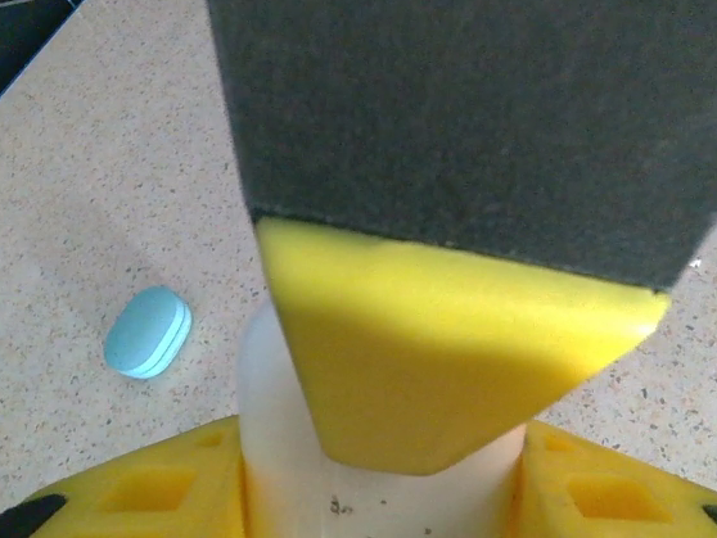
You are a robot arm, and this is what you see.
[INFO] distance from camera to the point at (140,234): 387 millimeters
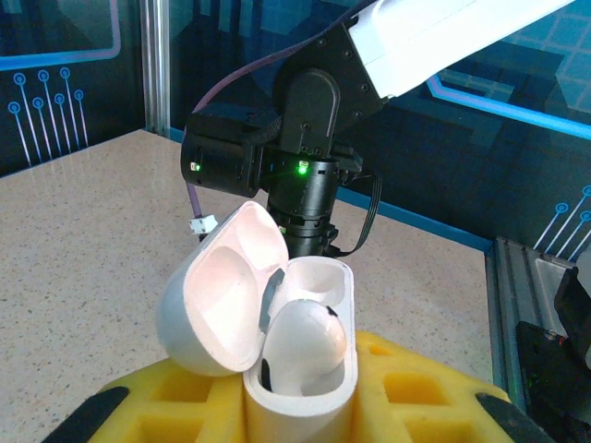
[INFO] distance from camera to the point at (472,322): 445 millimeters
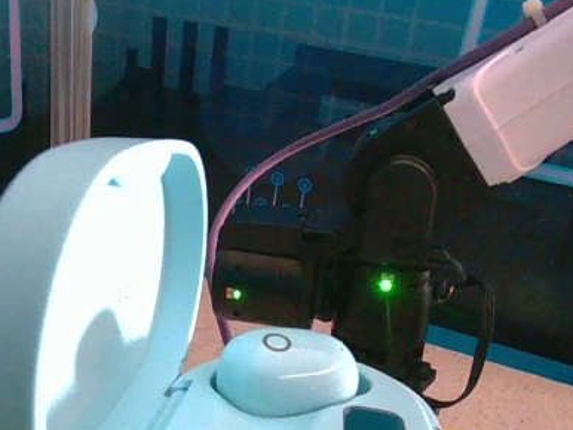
[INFO] distance from camera to the point at (37,116): 776 millimeters
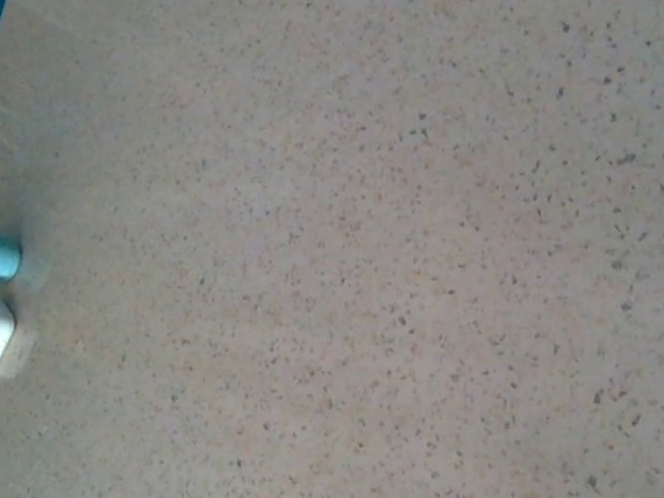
[INFO] distance from camera to the point at (589,356): 241 millimeters
